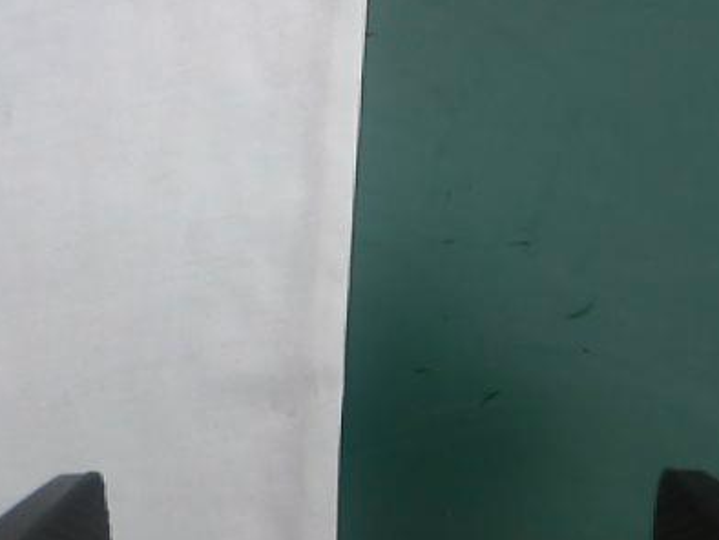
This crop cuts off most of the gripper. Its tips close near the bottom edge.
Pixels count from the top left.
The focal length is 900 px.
Operator: What is the remaining forward travel for the fingers to reach the T-shirt at column 57, row 214?
[a] 129 mm
[b] 80 mm
Robot: [a]
Operator: If the gripper were to line up with the T-shirt at column 57, row 214, would it shift left or right?
[a] right
[b] left
Robot: [b]
